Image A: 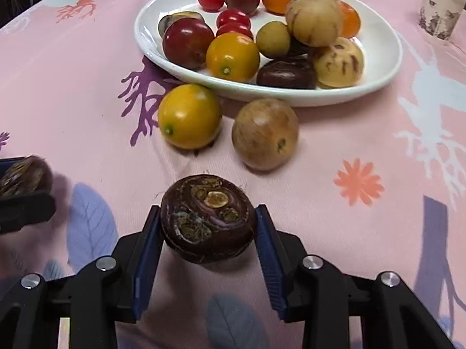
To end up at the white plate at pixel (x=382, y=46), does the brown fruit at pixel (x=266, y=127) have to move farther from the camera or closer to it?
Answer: farther
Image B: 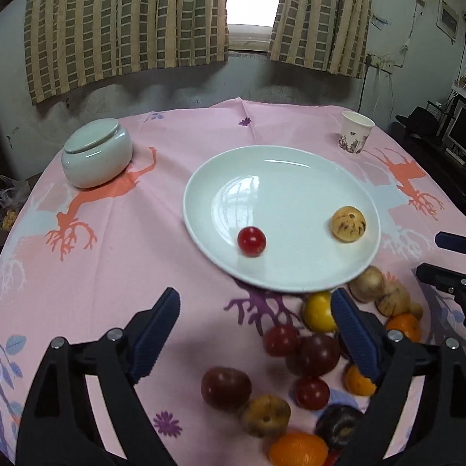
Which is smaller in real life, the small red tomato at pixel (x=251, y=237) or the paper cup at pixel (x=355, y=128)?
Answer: the small red tomato
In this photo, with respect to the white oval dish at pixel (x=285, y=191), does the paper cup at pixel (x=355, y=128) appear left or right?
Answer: right
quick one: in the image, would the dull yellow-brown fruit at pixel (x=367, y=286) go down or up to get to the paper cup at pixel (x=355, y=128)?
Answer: up
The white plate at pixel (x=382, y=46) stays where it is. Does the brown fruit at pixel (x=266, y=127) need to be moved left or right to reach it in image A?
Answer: right
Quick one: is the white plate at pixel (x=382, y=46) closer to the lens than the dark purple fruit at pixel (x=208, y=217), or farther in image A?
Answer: farther
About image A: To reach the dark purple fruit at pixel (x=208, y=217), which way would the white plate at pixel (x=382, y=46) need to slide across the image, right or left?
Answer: left
